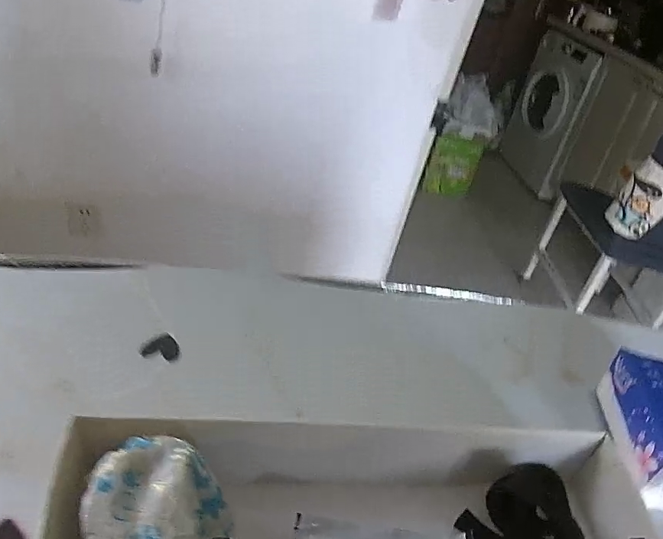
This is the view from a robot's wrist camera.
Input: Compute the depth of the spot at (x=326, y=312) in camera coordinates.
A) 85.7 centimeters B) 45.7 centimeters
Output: B) 45.7 centimeters
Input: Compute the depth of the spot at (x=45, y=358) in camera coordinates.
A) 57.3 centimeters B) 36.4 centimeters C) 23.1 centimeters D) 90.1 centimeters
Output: B) 36.4 centimeters
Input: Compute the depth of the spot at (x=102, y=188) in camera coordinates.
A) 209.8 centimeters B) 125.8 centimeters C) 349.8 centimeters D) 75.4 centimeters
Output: B) 125.8 centimeters
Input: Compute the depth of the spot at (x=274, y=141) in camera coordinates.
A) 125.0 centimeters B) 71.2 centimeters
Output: A) 125.0 centimeters
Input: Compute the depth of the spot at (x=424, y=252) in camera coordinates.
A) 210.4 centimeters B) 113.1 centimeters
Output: A) 210.4 centimeters
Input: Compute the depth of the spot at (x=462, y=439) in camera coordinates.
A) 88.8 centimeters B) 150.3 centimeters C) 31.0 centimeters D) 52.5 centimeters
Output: C) 31.0 centimeters
